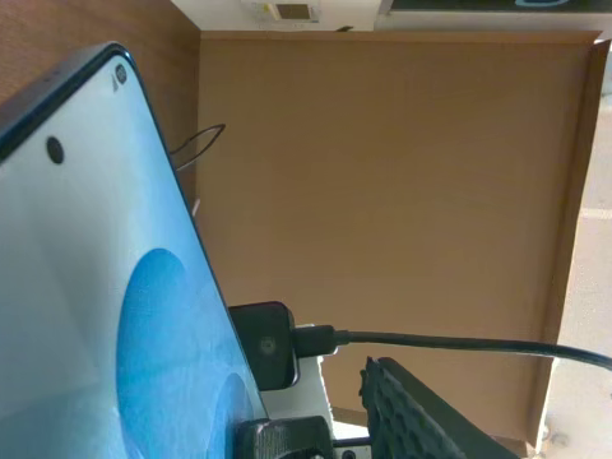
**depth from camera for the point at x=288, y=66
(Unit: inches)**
It's about 34.5 in away.

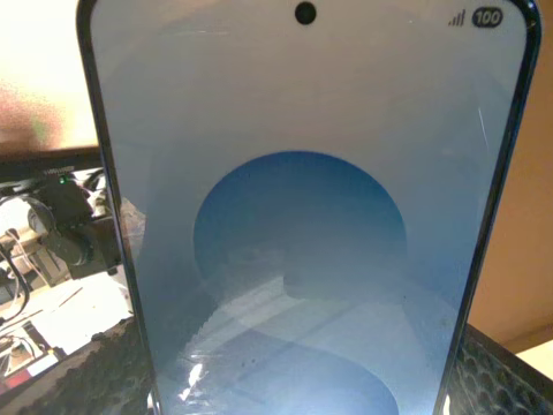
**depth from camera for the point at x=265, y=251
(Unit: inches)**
It's about 3.2 in away.

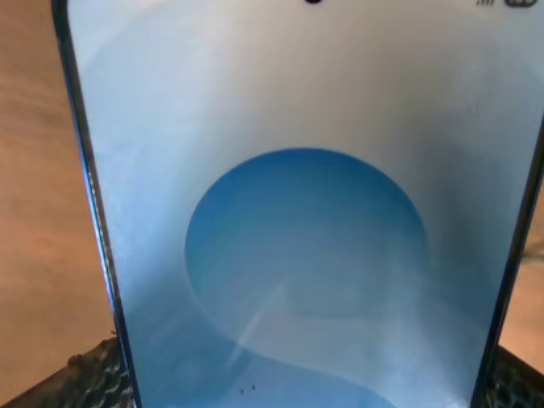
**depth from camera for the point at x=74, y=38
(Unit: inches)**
It's about 2.8 in away.

